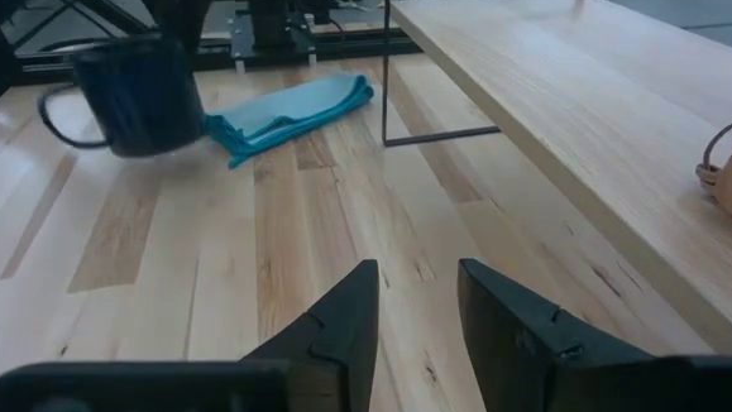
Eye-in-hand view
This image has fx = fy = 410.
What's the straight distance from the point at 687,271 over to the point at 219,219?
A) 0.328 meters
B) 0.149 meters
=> A
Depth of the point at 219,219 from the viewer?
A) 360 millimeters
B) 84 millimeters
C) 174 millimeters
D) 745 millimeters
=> A
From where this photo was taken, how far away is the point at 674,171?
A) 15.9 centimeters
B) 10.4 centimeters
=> A
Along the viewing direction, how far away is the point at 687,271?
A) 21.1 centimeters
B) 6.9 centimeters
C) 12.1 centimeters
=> C
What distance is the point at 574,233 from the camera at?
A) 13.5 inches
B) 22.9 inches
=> A
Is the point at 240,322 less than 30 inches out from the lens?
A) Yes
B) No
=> A
